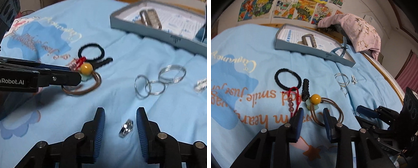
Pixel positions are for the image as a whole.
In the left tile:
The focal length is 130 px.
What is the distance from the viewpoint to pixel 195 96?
0.135 meters

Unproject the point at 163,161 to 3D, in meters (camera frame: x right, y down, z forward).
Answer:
(0.032, 0.044, 0.057)

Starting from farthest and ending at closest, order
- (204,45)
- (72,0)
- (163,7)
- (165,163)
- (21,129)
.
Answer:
(72,0) → (163,7) → (204,45) → (21,129) → (165,163)

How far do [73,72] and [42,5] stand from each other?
242.0cm

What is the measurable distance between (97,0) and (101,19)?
14.1cm

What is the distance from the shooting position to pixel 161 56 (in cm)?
21.9

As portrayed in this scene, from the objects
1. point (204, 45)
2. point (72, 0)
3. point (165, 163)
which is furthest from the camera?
point (72, 0)

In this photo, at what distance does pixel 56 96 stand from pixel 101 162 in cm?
9.4

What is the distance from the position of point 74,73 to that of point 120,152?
0.104 metres

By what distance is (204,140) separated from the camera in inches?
3.46

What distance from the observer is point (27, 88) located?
0.102 meters

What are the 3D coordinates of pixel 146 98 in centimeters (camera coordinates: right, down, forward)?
(5.4, 1.8, 15.7)

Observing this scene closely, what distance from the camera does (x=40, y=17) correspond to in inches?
15.14

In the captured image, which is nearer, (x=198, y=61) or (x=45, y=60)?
(x=198, y=61)

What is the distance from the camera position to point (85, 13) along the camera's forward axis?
1.259 feet

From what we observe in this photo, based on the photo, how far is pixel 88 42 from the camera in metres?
0.290

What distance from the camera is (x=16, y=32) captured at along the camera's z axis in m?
0.293

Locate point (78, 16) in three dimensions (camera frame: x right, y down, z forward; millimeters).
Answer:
(-85, -215, 374)

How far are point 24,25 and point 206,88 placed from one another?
484 millimetres

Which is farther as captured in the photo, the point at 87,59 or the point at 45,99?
the point at 87,59

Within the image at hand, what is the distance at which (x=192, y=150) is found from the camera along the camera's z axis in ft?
0.195

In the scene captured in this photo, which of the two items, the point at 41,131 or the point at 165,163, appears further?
the point at 41,131

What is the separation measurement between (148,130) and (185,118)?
0.065 meters
